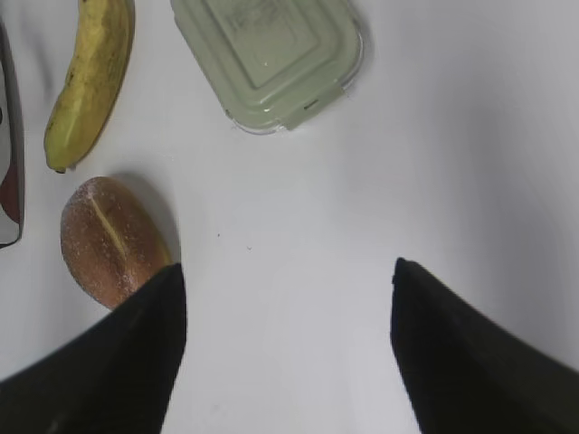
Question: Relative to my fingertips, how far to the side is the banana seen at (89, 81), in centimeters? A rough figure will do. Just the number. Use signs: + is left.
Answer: +16

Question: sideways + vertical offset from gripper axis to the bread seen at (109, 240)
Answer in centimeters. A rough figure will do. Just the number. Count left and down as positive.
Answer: [+13, +9]

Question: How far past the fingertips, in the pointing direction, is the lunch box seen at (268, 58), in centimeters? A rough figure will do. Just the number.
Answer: 21

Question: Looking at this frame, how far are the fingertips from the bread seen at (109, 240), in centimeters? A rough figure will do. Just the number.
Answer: 25

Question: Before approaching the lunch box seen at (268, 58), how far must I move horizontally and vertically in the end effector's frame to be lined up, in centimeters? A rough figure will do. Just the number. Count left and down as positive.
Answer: [+1, -4]

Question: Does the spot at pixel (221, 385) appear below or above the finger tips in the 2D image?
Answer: below

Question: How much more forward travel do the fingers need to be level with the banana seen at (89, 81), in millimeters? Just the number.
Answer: 283

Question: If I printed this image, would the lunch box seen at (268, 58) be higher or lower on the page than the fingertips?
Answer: higher

